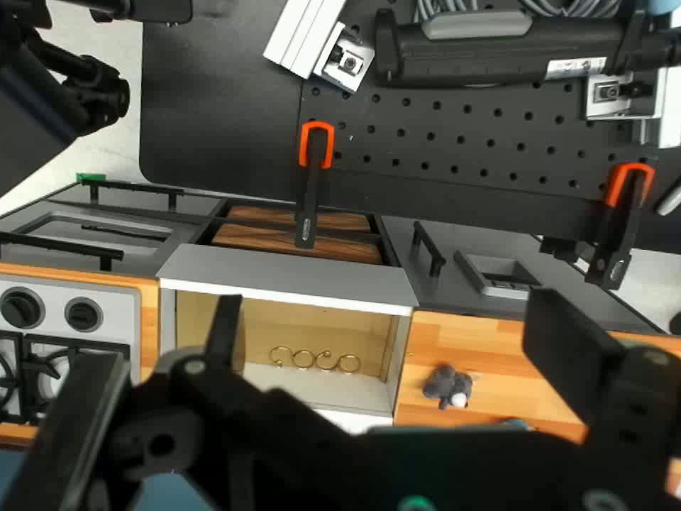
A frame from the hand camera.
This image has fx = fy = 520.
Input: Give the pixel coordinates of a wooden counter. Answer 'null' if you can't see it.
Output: (464,345)
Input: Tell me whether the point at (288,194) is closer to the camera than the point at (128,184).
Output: Yep.
